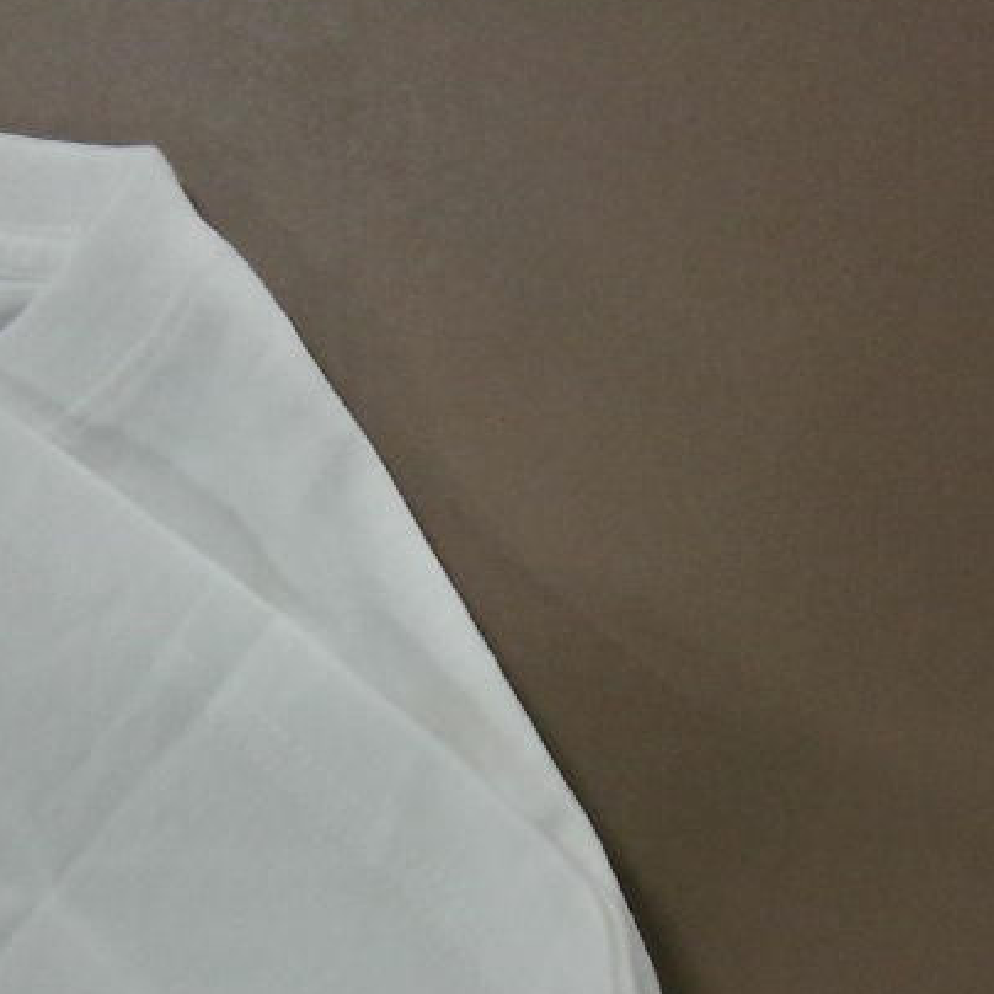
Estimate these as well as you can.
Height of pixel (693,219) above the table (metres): 0.000
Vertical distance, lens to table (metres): 0.195
